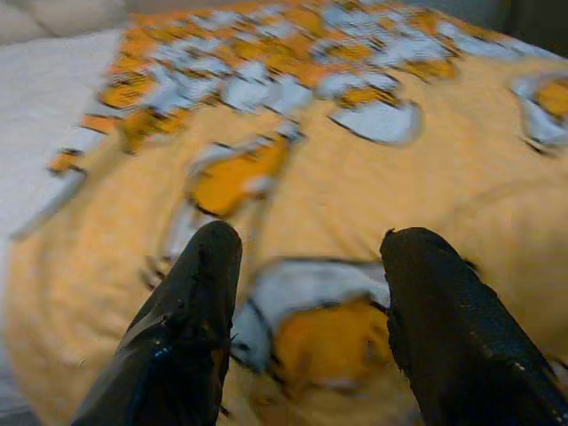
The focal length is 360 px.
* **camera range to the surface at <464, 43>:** 70.3 centimetres.
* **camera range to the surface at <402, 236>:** 9.5 centimetres.
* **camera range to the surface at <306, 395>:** 37.4 centimetres.
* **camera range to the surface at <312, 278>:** 35.2 centimetres.
